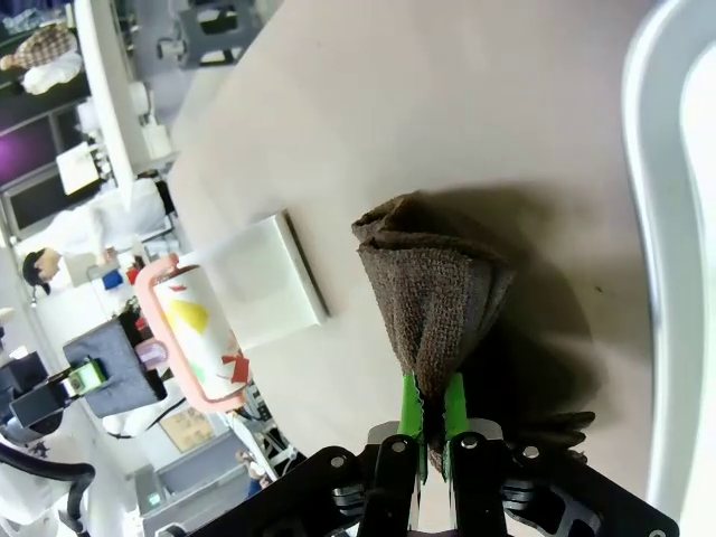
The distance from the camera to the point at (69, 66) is 324.9 cm.
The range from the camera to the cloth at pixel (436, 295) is 12.9 cm.
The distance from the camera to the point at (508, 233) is 17.5 cm.
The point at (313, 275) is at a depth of 35.9 cm.
